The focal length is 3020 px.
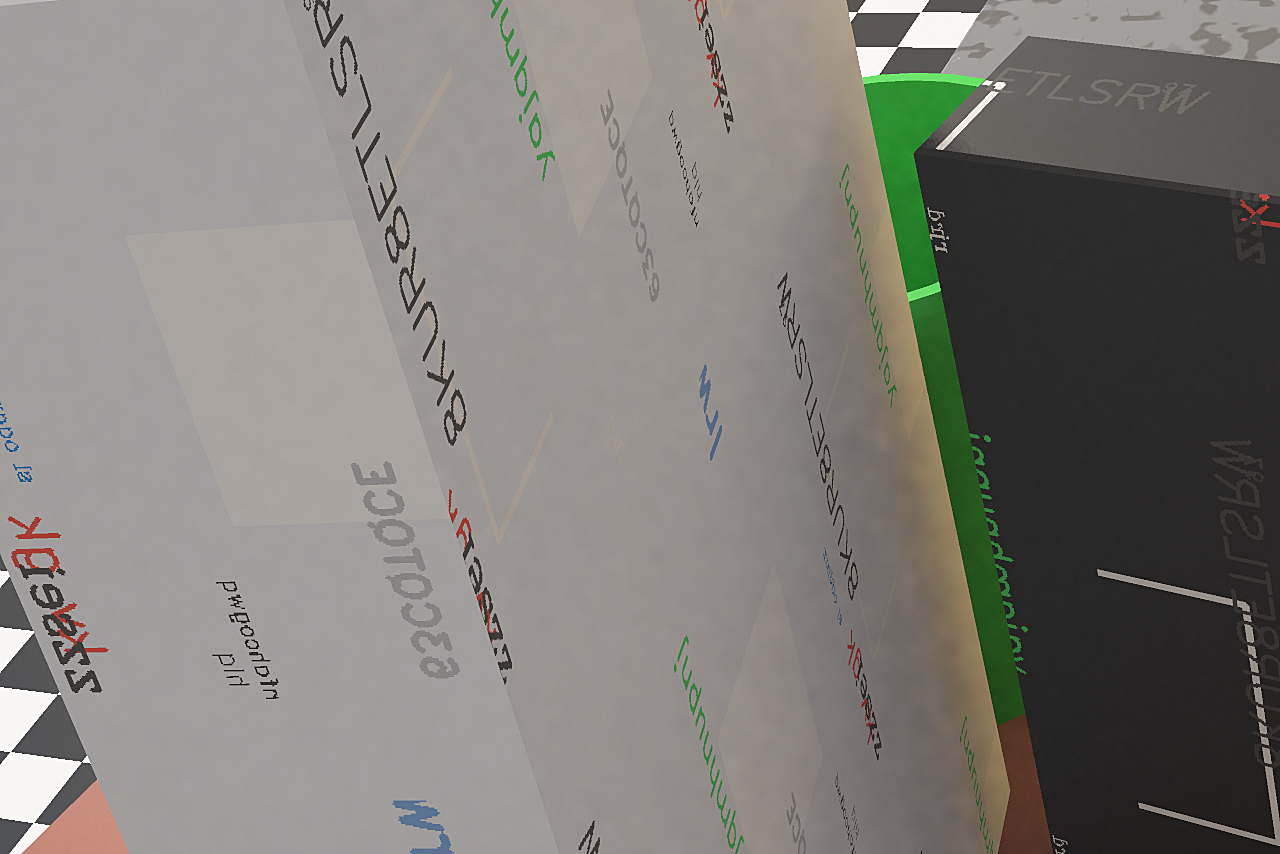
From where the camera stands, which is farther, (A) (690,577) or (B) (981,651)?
(B) (981,651)

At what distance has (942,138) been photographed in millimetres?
466

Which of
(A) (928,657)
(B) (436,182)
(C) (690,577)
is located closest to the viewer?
(B) (436,182)

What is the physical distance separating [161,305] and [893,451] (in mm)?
222

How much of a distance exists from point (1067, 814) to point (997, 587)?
0.217ft

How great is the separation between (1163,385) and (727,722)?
95 mm

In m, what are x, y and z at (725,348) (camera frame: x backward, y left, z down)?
(-0.426, -0.012, -0.011)

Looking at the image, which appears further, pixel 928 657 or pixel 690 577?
pixel 928 657

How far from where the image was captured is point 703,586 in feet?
1.351

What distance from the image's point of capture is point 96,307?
32.0cm

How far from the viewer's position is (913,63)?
2.404 meters

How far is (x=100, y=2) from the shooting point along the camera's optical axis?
0.297m

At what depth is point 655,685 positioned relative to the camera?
0.390 metres

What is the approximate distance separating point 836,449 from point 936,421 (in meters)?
0.083

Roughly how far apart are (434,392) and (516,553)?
29 mm

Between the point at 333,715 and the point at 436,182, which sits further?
the point at 333,715

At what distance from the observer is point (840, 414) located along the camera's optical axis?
1.592ft

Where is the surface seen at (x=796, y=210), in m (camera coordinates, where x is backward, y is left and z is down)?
(-0.465, -0.024, -0.033)

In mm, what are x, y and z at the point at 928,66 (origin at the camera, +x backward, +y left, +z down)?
(-2394, -229, -286)

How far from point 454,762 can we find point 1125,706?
19.4 centimetres

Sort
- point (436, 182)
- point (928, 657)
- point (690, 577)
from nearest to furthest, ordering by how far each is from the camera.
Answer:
point (436, 182) → point (690, 577) → point (928, 657)

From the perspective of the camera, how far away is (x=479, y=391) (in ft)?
1.103

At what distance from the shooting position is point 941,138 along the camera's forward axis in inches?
18.36
